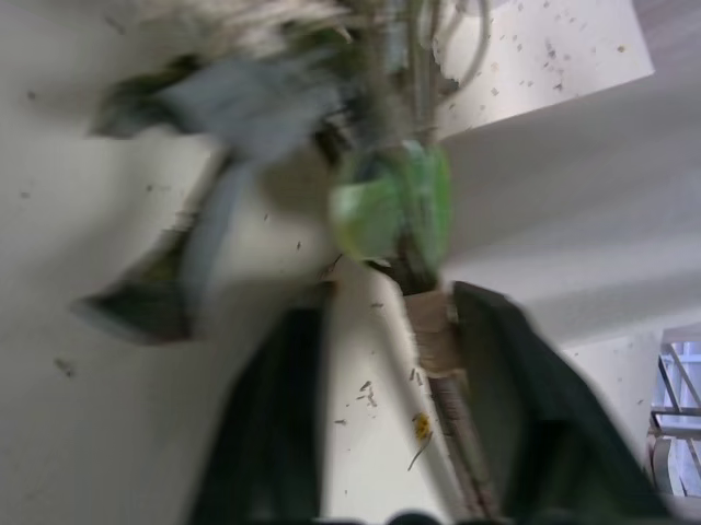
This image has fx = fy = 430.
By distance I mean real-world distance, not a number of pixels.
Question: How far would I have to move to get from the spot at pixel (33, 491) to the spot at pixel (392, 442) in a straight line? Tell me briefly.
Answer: Around 0.083 metres, point to point.

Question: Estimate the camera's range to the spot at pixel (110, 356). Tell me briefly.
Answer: Its depth is about 0.077 metres.

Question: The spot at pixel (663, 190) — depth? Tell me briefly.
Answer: About 0.097 metres from the camera.

